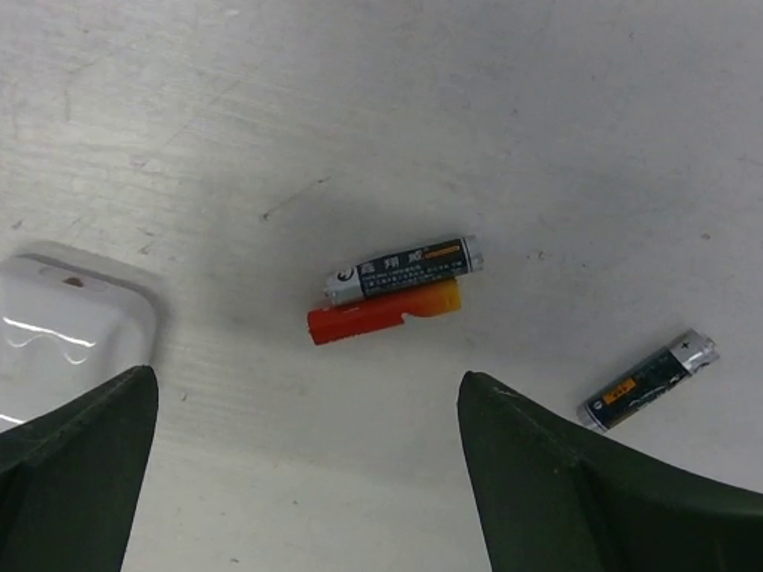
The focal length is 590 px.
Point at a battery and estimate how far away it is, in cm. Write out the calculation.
Pixel: (686, 354)
Edges: (637, 366), (657, 397)
Span in the image = √((657 − 637)² + (397 − 366)²) = 37 px
Physical span ≈ 1.0 cm
Depth = focal length × physical span / span in the image = 590 × 1.0 / 37 = 15.9 cm
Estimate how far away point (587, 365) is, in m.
0.175
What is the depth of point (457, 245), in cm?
15.3
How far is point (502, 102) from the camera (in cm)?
14.1
